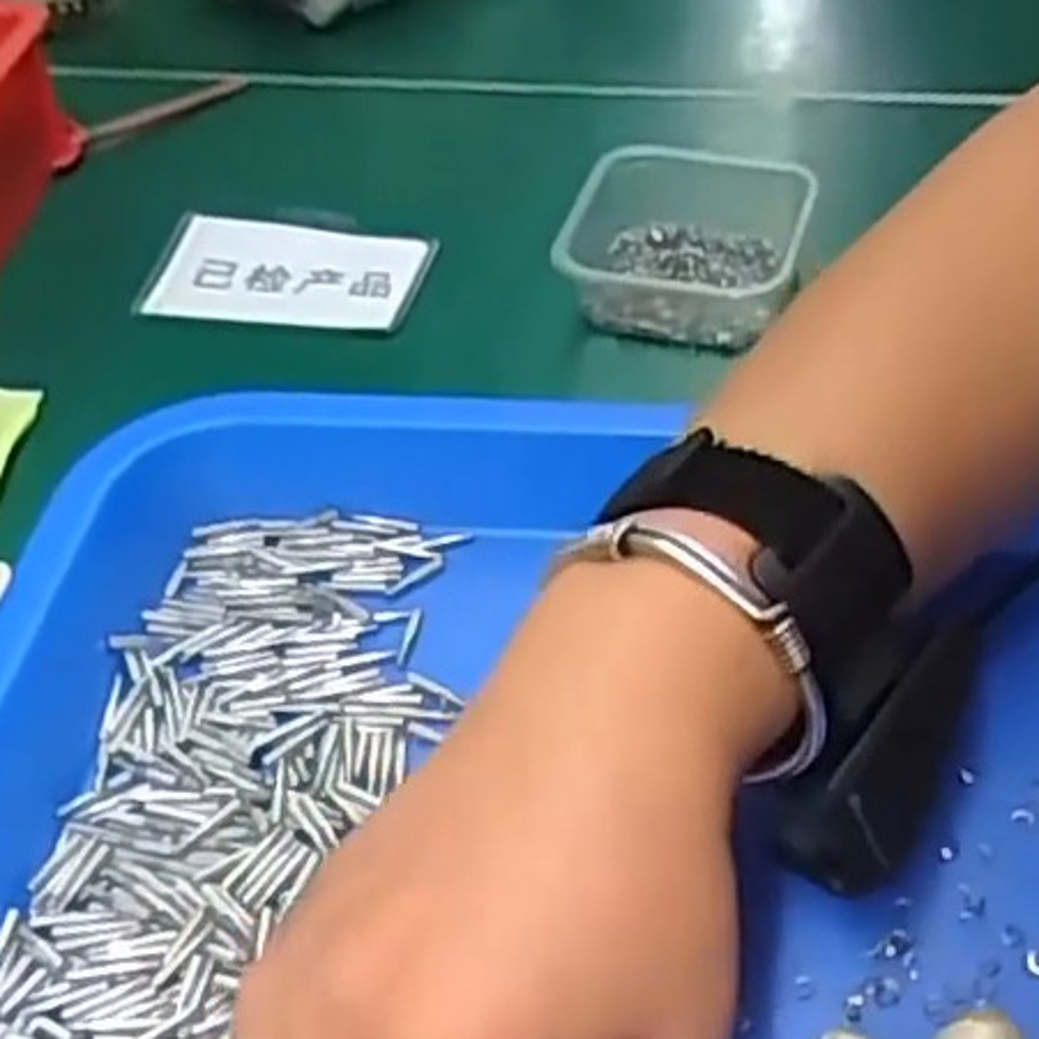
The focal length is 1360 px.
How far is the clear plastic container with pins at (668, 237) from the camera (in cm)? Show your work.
Edge pixels: (553, 242), (797, 284)
Actual size ≈ 8.7 cm
Apparent size = √((797 − 553)² + (284 − 242)²) = 248 px
Depth = focal length × actual size / apparent size = 1360 × 8.7 / 248 = 47.7 cm
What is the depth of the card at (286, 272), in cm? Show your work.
Edge pixels: (161, 265), (419, 286)
Actual size ≈ 9.3 cm
Apparent size = √((419 − 161)² + (286 − 265)²) = 259 px
Depth = focal length × actual size / apparent size = 1360 × 9.3 / 259 = 48.8 cm
